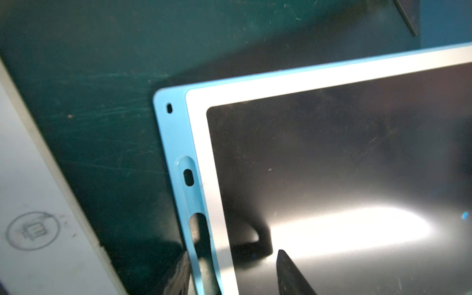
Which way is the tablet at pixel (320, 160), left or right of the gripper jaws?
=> right
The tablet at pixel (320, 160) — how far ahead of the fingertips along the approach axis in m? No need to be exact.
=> 0.02 meters
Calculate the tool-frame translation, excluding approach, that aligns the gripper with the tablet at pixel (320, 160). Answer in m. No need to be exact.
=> right 0.05 meters / up 0.05 meters
